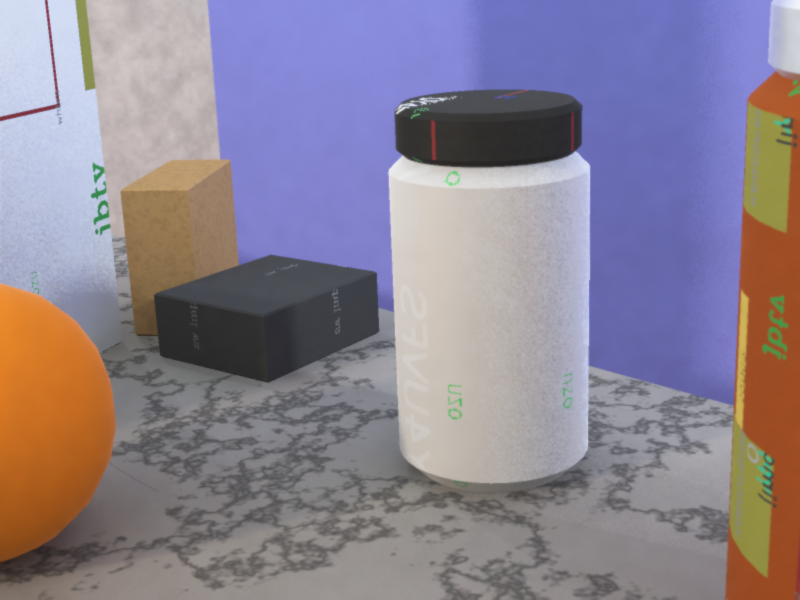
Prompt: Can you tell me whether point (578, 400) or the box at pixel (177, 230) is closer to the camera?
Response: point (578, 400)

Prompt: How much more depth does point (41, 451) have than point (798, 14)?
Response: about 0.099 m

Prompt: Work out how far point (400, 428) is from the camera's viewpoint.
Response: about 0.385 m

